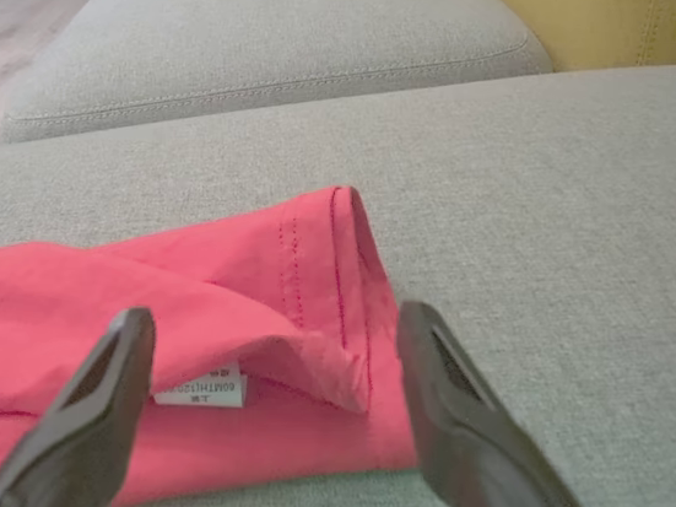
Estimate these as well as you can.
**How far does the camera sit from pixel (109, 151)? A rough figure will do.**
The depth of pixel (109, 151) is 14 in.

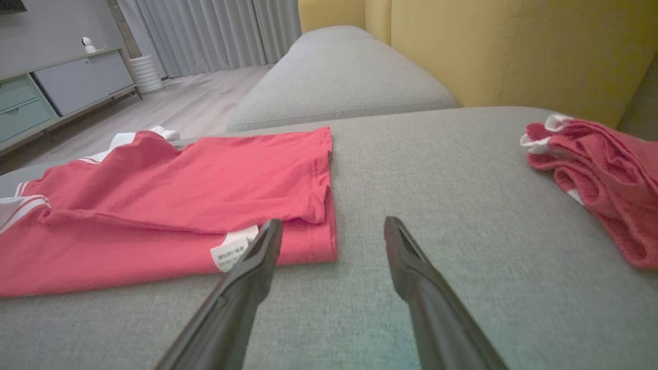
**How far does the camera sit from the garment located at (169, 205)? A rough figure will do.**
The depth of the garment located at (169, 205) is 9 in.

